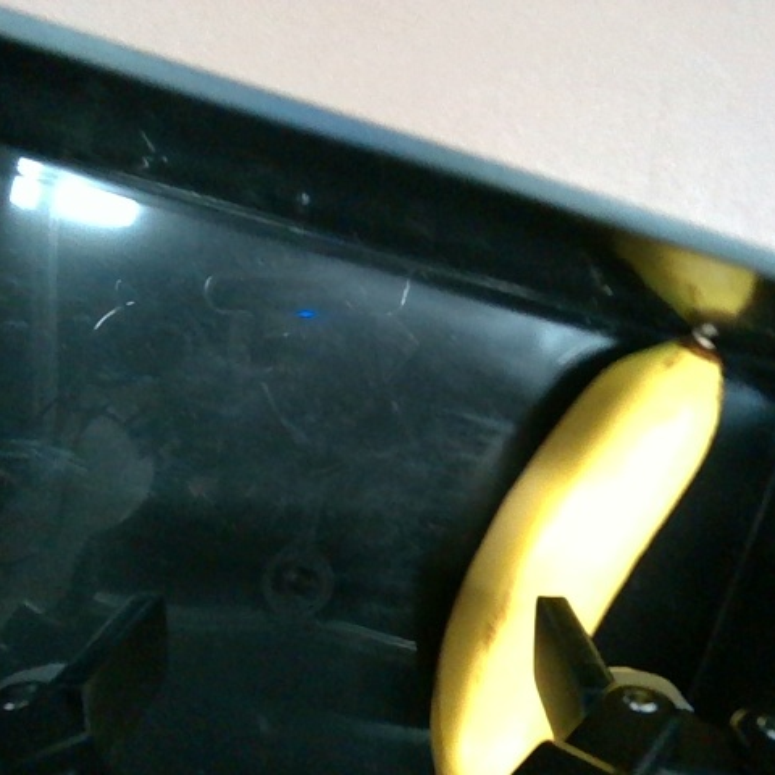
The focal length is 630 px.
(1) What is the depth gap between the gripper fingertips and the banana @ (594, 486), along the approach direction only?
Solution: 1.3 cm.
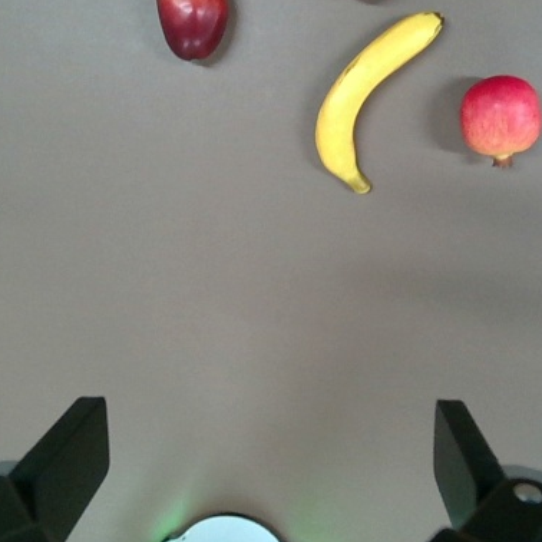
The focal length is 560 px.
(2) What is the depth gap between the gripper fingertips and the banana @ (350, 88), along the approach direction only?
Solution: 39.2 cm.
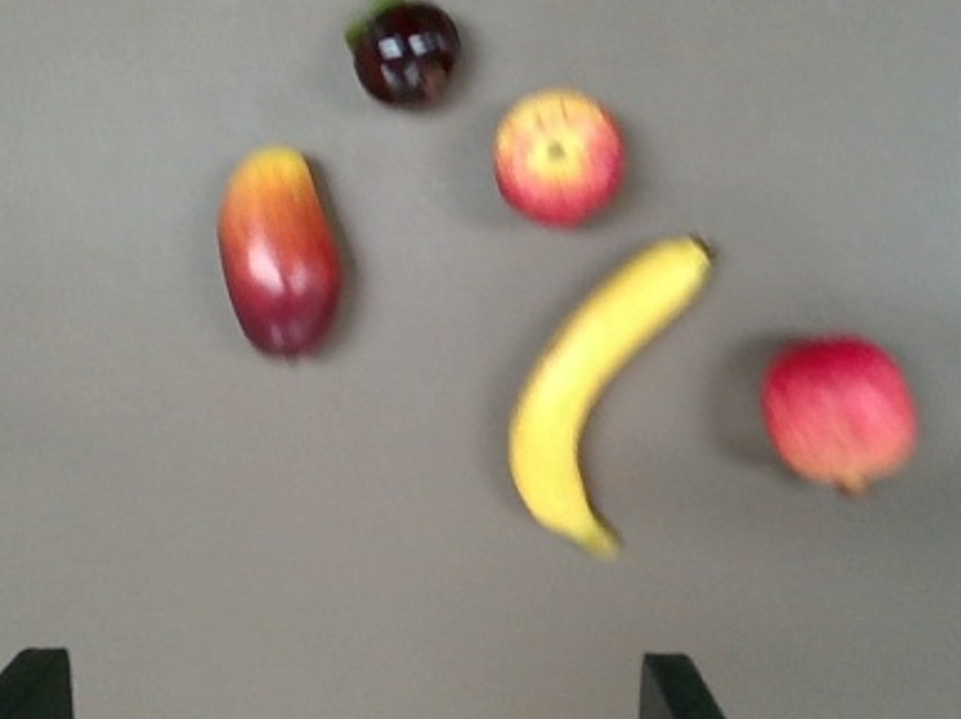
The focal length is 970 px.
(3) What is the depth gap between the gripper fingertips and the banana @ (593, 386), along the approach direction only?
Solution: 38.5 cm.
